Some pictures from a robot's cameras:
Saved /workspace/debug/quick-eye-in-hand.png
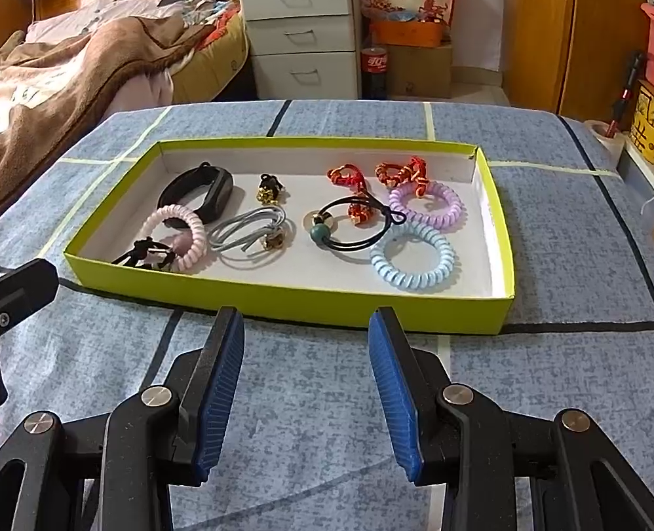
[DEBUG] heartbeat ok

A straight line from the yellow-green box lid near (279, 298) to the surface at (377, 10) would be 152.8cm long.
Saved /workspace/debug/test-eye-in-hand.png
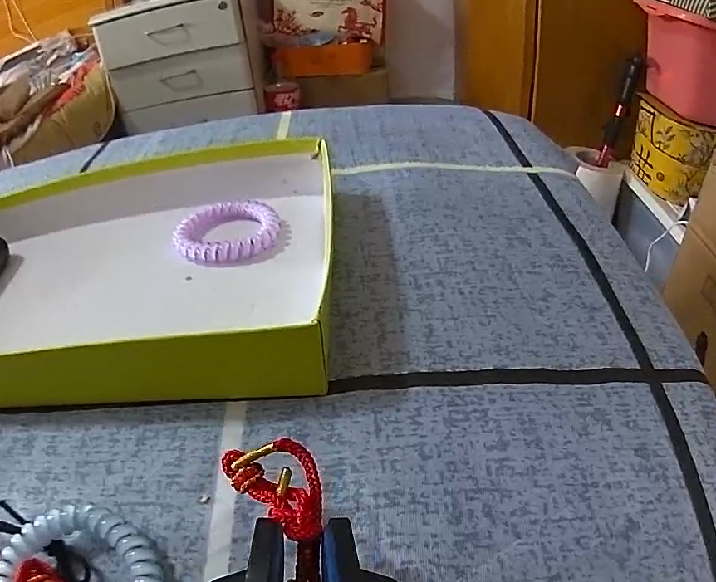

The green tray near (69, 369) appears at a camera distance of 15.4cm.
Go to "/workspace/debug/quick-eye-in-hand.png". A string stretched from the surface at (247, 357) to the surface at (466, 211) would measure 18.2cm.
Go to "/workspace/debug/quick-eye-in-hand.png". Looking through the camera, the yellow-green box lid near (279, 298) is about 21.1cm away.
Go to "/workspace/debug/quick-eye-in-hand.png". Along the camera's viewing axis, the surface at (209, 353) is 9.6cm out.
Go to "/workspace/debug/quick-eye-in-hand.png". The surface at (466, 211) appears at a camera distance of 28.0cm.
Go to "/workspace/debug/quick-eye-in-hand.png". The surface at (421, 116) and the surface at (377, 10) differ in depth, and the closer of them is the surface at (421, 116).
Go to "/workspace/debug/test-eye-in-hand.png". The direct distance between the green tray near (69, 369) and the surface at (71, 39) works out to 168.8cm.
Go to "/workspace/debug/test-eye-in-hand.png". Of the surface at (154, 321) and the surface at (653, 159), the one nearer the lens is the surface at (154, 321).
